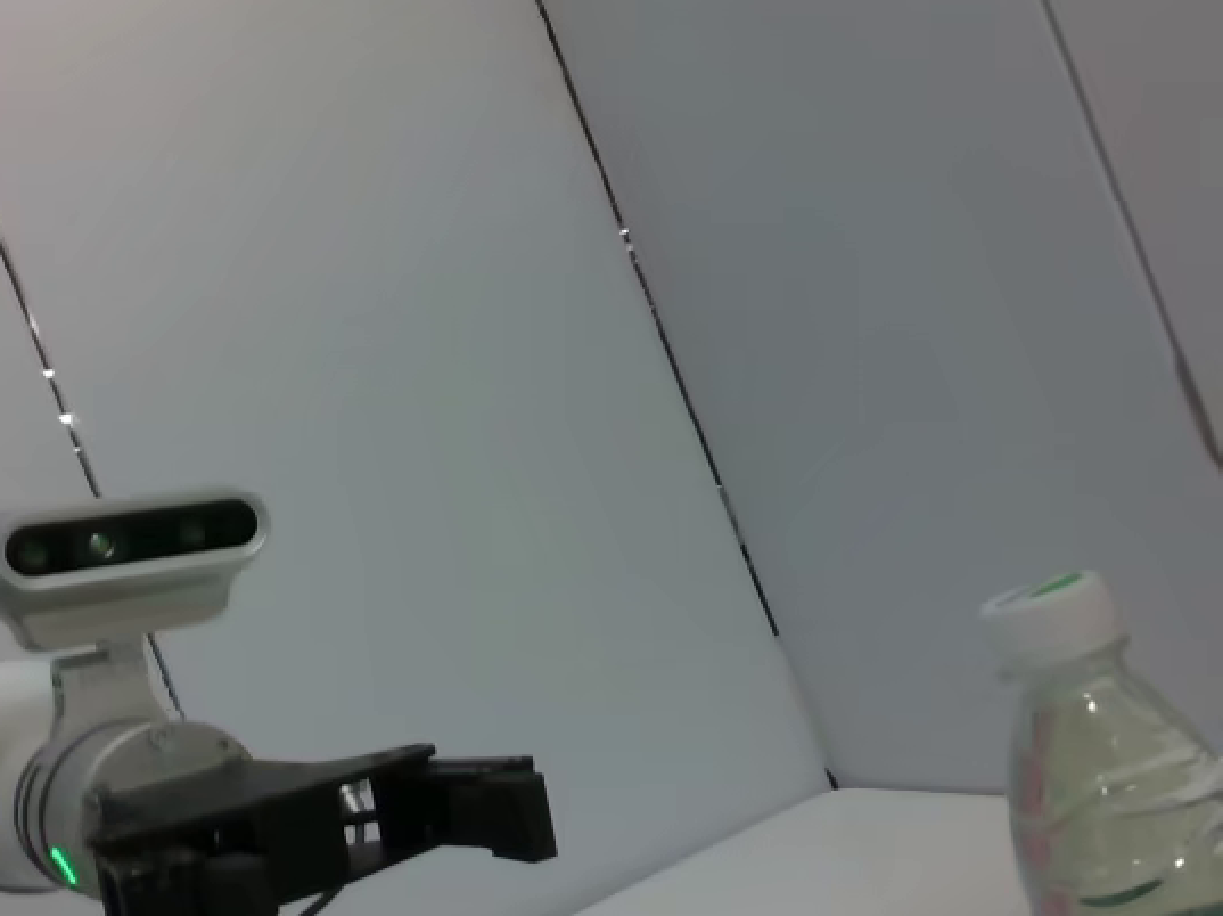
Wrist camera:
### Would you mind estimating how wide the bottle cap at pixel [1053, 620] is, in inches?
around 0.8 in

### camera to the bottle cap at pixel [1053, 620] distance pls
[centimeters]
around 33.7 cm

